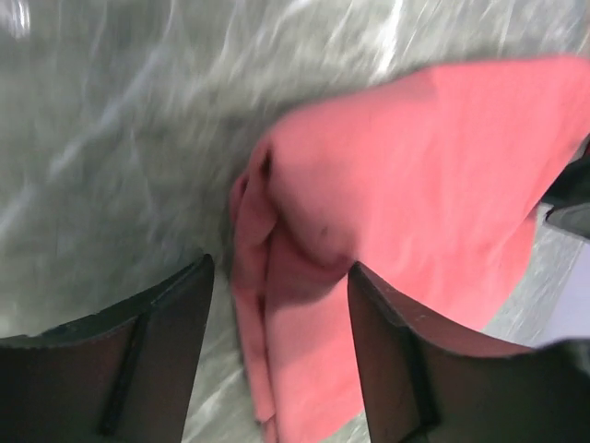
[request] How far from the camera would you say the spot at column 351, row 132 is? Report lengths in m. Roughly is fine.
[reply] 0.15 m
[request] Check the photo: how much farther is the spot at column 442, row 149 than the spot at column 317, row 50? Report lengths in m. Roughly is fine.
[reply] 0.04 m
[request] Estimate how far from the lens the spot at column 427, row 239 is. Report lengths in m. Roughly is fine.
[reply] 0.21 m
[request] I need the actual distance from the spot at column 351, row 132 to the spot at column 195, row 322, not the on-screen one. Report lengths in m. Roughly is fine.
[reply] 0.09 m
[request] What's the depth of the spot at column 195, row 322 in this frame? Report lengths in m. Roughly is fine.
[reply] 0.12 m
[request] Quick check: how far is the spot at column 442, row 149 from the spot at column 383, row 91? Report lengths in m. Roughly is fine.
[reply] 0.05 m
